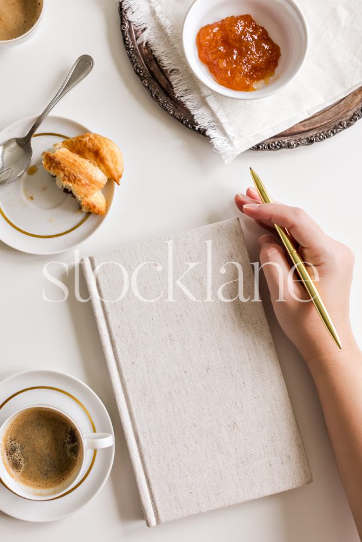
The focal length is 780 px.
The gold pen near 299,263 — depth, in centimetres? 56 centimetres
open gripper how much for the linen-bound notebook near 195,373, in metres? 0.12 metres
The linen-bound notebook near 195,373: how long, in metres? 0.20 metres
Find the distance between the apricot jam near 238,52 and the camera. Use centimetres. 58 centimetres
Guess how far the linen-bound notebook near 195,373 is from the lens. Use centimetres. 57 centimetres
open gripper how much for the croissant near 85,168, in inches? 2 inches
